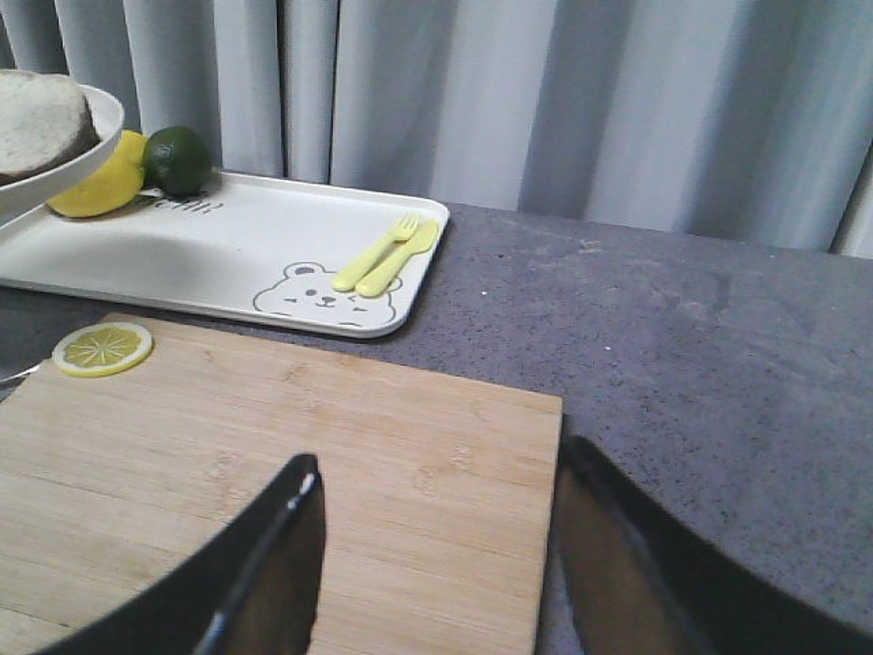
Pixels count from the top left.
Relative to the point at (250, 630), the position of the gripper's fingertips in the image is higher.
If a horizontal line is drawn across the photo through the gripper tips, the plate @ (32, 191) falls above it.
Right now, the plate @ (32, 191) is 34.8 cm from the gripper tips.
